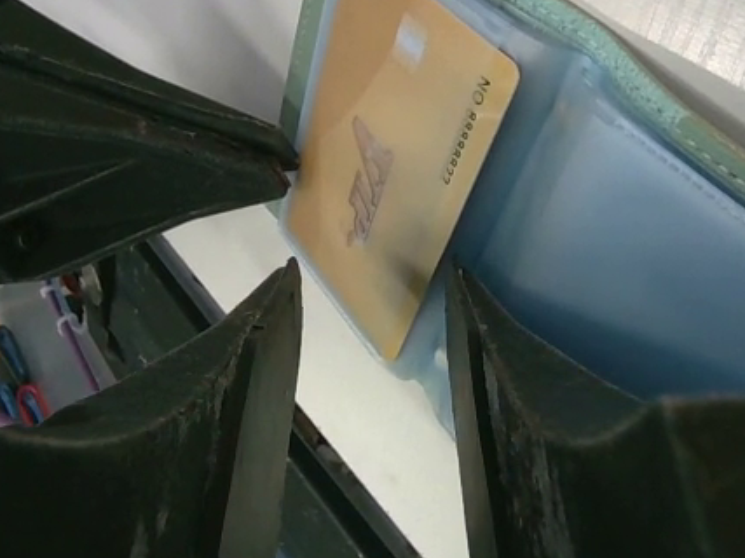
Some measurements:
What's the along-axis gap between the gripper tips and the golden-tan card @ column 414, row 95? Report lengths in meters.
The golden-tan card @ column 414, row 95: 0.025 meters.

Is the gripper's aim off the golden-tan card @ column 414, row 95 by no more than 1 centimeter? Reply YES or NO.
NO

